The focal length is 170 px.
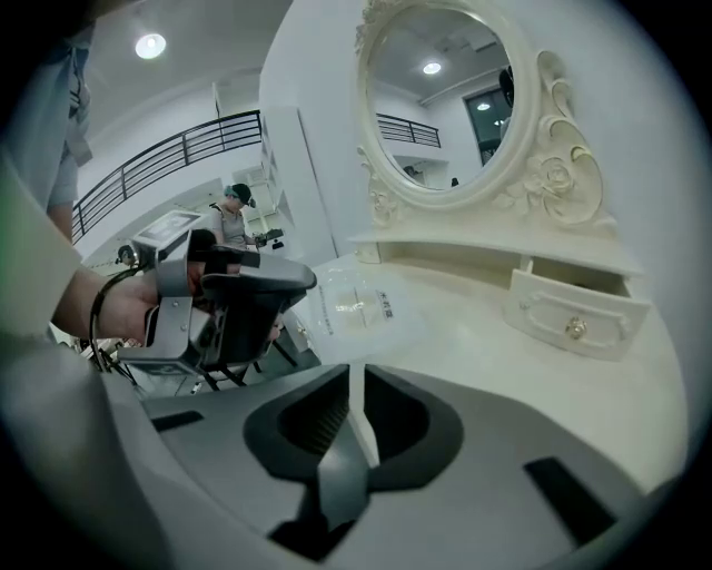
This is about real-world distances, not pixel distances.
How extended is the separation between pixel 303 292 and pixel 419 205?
40.5 centimetres

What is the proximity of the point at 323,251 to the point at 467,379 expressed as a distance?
1189 millimetres

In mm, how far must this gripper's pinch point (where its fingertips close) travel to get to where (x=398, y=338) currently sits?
132

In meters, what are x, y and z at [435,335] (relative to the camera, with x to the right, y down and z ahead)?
(0.106, 0.074, 0.202)

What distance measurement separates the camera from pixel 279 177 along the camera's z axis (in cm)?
100.0

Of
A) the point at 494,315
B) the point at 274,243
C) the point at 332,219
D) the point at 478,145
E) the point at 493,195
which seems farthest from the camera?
the point at 478,145

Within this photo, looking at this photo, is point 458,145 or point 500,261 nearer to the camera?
point 500,261

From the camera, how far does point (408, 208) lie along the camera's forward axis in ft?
1.545

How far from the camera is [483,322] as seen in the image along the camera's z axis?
19.2 cm

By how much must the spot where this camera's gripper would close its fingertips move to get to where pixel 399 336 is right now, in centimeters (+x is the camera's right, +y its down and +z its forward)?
(6.9, 2.7, 11.4)

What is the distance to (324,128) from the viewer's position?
2.386ft

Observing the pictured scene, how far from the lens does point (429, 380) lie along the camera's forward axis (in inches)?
3.11

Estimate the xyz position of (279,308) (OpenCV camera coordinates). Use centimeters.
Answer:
(-7.7, 3.0, 16.0)

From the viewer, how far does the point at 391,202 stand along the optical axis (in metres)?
0.520

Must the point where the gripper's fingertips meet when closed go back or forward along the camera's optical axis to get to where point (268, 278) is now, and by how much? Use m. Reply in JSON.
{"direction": "forward", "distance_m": 0.031}

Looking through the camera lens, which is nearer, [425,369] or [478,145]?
[425,369]

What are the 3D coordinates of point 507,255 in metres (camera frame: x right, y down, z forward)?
(0.303, -0.048, 0.262)

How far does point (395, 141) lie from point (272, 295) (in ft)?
17.171

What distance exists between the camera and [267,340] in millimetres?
148

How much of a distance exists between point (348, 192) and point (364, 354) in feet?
2.650

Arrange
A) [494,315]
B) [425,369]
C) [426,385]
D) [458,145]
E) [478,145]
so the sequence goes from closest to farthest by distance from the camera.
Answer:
[426,385], [425,369], [494,315], [478,145], [458,145]

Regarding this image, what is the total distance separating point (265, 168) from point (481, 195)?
1922 mm

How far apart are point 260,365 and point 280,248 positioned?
60.36 inches

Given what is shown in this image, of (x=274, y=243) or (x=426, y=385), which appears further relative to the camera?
(x=274, y=243)

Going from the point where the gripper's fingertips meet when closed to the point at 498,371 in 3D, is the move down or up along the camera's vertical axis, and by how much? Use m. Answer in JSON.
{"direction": "down", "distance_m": 0.041}

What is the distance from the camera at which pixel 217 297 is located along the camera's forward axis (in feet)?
0.408

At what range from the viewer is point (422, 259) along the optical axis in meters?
0.467
